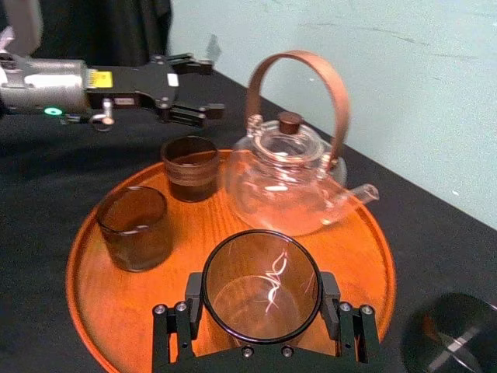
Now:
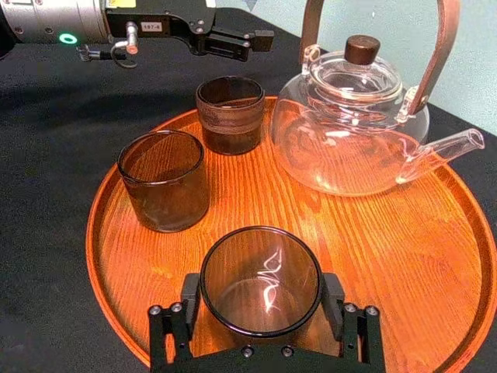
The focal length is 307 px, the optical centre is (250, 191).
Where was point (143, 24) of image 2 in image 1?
[117, 99]
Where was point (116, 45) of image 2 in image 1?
[94, 117]
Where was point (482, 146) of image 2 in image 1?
[377, 198]
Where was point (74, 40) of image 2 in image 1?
[58, 112]
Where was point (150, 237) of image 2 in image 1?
[122, 276]
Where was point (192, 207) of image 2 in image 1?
[158, 249]
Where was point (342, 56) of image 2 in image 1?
[277, 125]
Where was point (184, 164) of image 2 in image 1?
[151, 214]
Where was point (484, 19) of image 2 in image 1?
[388, 93]
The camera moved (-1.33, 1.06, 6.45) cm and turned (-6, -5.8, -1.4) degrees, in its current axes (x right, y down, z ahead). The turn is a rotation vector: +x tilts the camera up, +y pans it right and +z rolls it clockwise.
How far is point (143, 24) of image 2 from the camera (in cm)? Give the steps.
Match in image 1: (117, 99)
Lens distortion: small
Without the rotation = (117, 99) rotated by (6, 5.8, 1.4) degrees = (151, 64)
Disparity in y = 64 - 24 = 40 px
Pixels from centre = 64 - 191 = -127 px
Depth = (focal length · move down - pixels from centre · move ahead) / disparity = (307 · 1.06 - (-127) · 6.45) / 40 = (325.42 - (-819.15)) / 40 = 1144.57 / 40 = 28.6 cm
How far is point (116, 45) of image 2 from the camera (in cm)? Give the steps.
Match in image 1: (94, 117)
Lens distortion: small
Without the rotation = (94, 117) rotated by (6, 5.8, 1.4) degrees = (129, 83)
Disparity in y = 83 - 45 = 38 px
Pixels from centre = 83 - 191 = -108 px
Depth = (focal length · move down - pixels from centre · move ahead) / disparity = (307 · 1.06 - (-108) · 6.45) / 38 = (325.42 - (-696.6)) / 38 = 1022.02 / 38 = 26.9 cm
